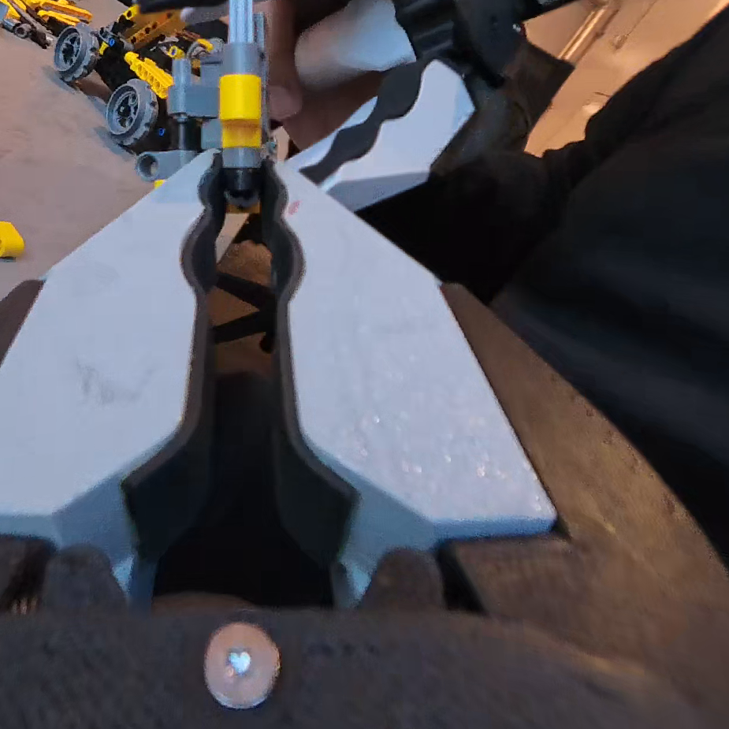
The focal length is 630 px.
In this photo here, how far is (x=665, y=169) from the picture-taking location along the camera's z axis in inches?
10.74

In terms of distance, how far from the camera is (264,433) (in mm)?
222

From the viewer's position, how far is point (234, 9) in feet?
0.35

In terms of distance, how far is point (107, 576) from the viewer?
0.06 metres

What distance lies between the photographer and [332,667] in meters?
0.06

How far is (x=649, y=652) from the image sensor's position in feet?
0.22

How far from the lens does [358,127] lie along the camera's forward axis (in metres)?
0.17

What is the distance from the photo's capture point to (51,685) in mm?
52

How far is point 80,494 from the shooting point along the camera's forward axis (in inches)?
2.60
